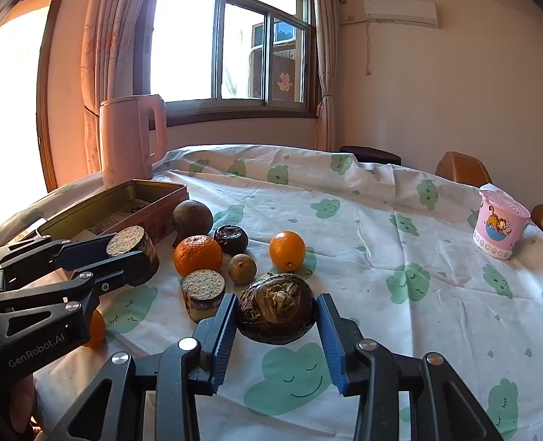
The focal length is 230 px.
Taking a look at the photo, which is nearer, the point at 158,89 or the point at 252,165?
the point at 252,165

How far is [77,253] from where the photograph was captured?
0.392ft

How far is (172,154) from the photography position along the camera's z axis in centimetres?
54.9

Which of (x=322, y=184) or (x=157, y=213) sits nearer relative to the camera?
(x=157, y=213)

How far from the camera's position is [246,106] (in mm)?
1663

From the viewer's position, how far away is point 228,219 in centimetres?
31.5

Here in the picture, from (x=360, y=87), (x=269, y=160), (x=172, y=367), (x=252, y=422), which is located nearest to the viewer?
(x=172, y=367)

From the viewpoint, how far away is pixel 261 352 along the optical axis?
0.14 metres

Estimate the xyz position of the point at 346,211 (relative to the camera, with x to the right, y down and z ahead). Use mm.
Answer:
(114, -15, 344)

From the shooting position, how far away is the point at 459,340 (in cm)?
12.8

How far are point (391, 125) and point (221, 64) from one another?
177.4 cm

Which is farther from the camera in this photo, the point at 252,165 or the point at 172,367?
the point at 252,165

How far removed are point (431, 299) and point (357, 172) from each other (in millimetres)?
281

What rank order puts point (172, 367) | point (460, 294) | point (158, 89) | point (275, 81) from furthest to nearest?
point (275, 81) → point (158, 89) → point (460, 294) → point (172, 367)

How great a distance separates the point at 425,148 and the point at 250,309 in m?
2.55

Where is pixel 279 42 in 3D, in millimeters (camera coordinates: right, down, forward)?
(62, -1686, 1727)

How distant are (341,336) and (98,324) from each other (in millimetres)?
168

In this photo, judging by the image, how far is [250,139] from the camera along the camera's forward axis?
1720 millimetres

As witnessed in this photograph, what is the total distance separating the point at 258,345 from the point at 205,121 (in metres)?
1.49

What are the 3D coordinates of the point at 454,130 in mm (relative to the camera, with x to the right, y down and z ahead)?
(1787, -935, 1661)

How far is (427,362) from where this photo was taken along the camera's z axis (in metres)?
0.06

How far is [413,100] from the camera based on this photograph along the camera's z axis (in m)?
1.83

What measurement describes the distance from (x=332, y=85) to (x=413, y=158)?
113.6 centimetres
